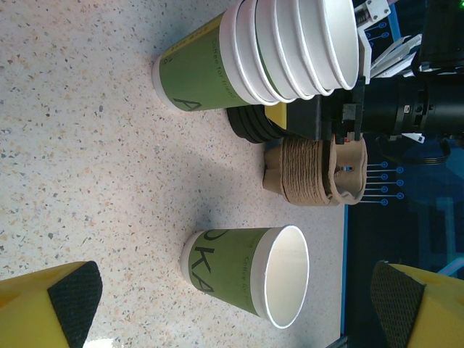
Prompt: Sighting down the gripper, is the green paper cup at (254, 268) within 5 cm of that line? Format: JSON
Response: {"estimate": false}

Prompt: Is the gripper going to be short of the green paper cup at (254, 268) even after moving 20 cm in the direction it points? Format: JSON
Response: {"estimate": false}

